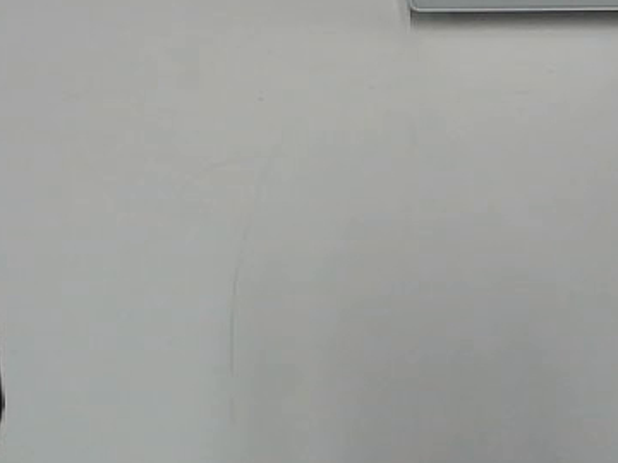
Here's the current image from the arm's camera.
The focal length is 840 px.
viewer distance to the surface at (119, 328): 16 inches
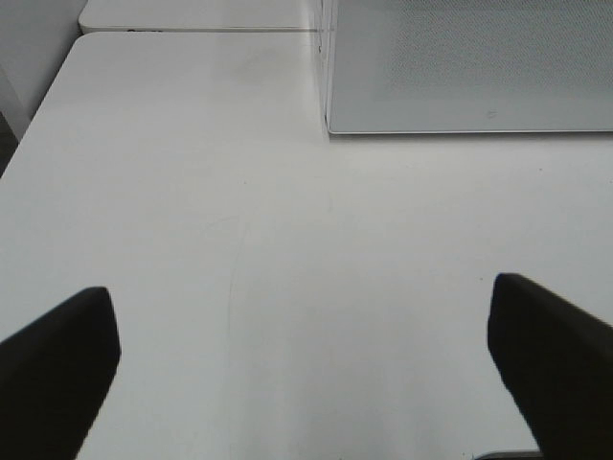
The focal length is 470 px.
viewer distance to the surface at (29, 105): 23 inches
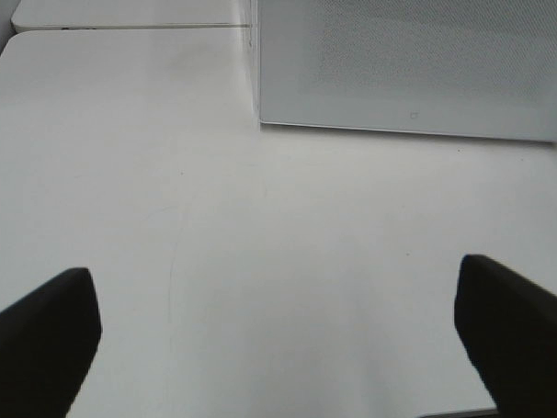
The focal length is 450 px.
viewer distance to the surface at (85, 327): 5 inches
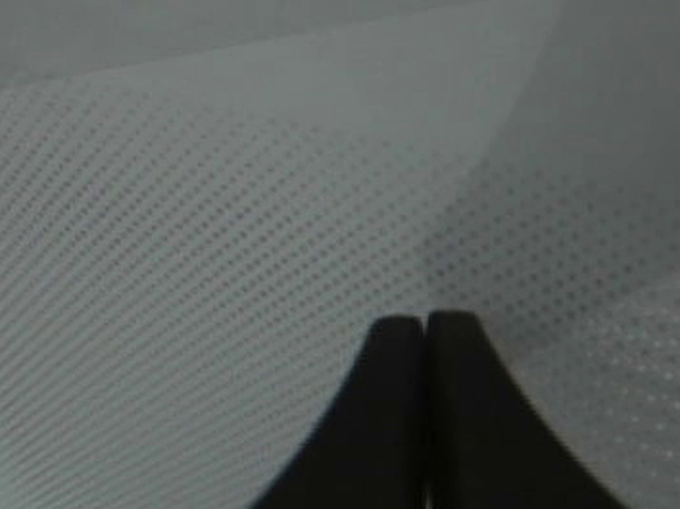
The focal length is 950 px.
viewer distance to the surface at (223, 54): 6 inches
